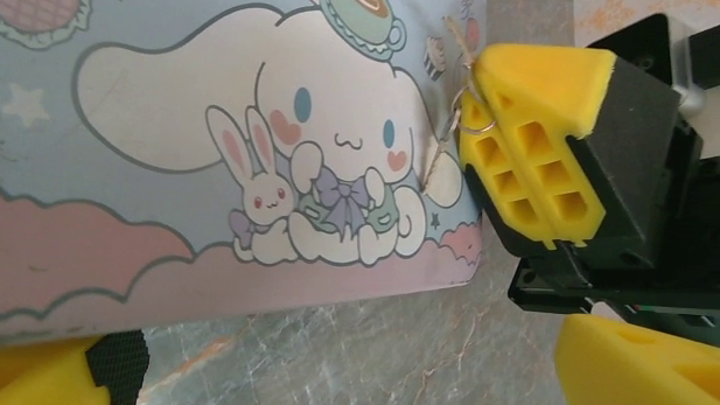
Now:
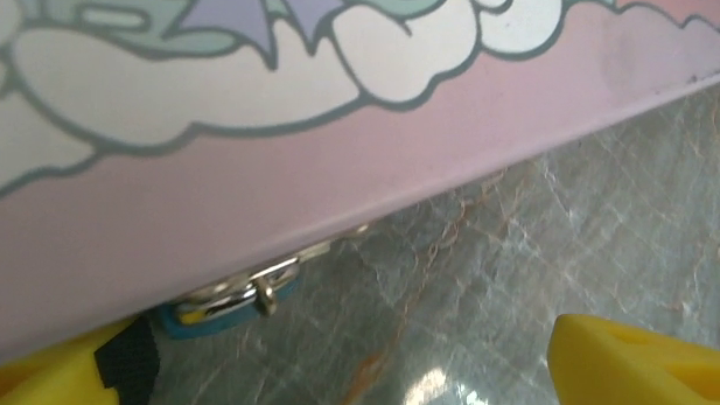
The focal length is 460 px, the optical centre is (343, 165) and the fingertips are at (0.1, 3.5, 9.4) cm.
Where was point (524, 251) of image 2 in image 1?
[327, 318]
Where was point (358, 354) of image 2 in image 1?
[217, 332]
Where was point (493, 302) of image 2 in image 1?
[298, 340]
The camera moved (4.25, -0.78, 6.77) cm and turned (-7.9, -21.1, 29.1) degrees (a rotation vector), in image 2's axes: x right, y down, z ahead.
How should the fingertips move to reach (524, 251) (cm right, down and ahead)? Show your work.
Match in image 1: (327, 318)
Lens distortion: small
With the camera's turn undone = (327, 318) rotated by (7.9, 21.1, -29.1) degrees = (559, 206)
Disparity in y = 206 - 251 = -45 px
Pixels from centre = 206 - 165 = 41 px
Depth = (focal length * move down - pixels from centre * move ahead) / disparity = (460 * (-0.78) - 41 * 6.77) / (-45) = (-358.8 - 277.57) / (-45) = -636.37 / (-45) = 14.1 cm
Right of the camera = (x - centre x) * depth / focal length = (524 - 343) * 14.1 / 460 = 5.5 cm
Down from the camera = (y - centre y) * depth / focal length = (251 - 165) * 14.1 / 460 = 2.6 cm
Offset = (right, down, depth) - fingertips = (5.5, 2.6, 14.1) - (0.1, 3.5, 9.4) = (5.4, -0.9, 4.7) cm
Between the fingers? no
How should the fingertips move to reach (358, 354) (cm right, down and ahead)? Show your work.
Match in image 1: (217, 332)
Lens distortion: small
With the camera's turn undone = (217, 332) rotated by (7.9, 21.1, -29.1) degrees = (462, 261)
Disparity in x = 462 - 358 = 104 px
Pixels from centre = 462 - 343 = 119 px
Depth = (focal length * move right - pixels from centre * move ahead) / disparity = (460 * 4.25 - 119 * 6.77) / 104 = (1955 - 805.63) / 104 = 1149.37 / 104 = 11.1 cm
Right of the camera = (x - centre x) * depth / focal length = (358 - 343) * 11.1 / 460 = 0.4 cm
Down from the camera = (y - centre y) * depth / focal length = (354 - 165) * 11.1 / 460 = 4.6 cm
Offset = (right, down, depth) - fingertips = (0.4, 4.6, 11.1) - (0.1, 3.5, 9.4) = (0.3, 1.1, 1.7) cm
Between the fingers? maybe
